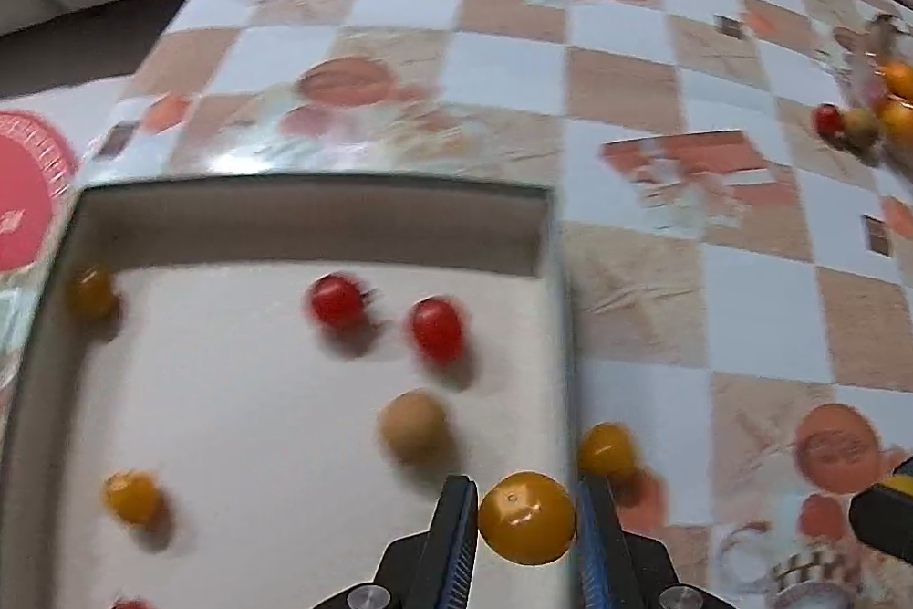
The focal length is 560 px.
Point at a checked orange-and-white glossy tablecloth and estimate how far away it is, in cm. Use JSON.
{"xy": [750, 290], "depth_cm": 24.5}
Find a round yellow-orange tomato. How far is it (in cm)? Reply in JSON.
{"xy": [526, 519], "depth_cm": 11.6}
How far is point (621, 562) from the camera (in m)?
0.089
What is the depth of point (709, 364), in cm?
22.8
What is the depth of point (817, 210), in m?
0.272
